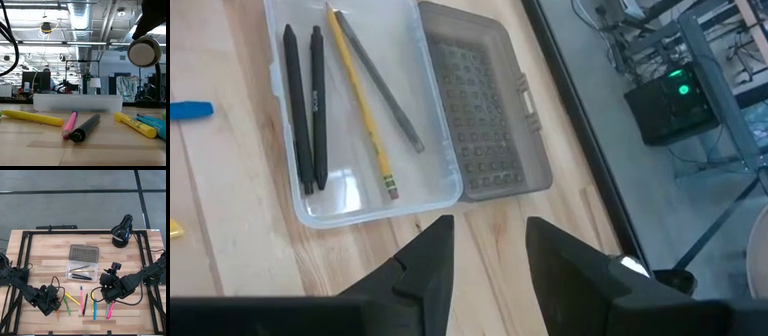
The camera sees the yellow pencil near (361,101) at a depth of 290 mm.
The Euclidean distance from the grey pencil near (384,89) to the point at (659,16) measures 3528 mm.
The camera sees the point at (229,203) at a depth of 218 mm.
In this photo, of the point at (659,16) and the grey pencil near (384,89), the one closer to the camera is the grey pencil near (384,89).
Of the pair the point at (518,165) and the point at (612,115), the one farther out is the point at (612,115).
